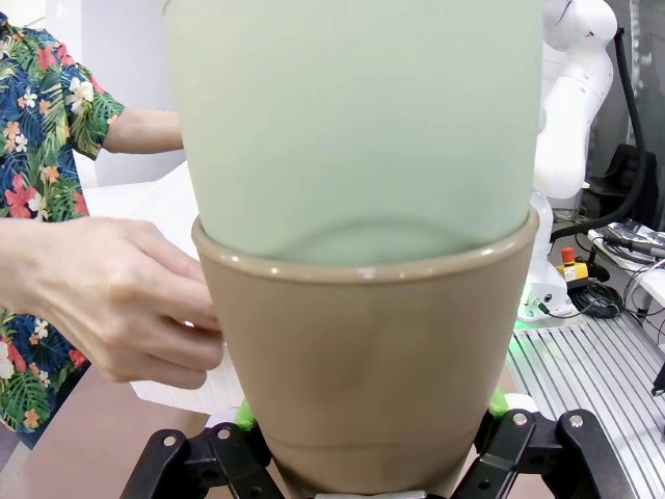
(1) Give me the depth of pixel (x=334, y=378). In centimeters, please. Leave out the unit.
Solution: 6.9
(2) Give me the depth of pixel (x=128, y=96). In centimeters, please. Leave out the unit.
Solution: 178.6
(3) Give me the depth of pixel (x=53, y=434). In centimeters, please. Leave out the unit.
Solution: 34.9
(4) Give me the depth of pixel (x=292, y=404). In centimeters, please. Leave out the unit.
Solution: 7.6
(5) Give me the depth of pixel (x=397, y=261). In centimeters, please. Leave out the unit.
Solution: 6.1
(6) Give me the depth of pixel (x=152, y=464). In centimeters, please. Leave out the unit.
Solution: 8.0
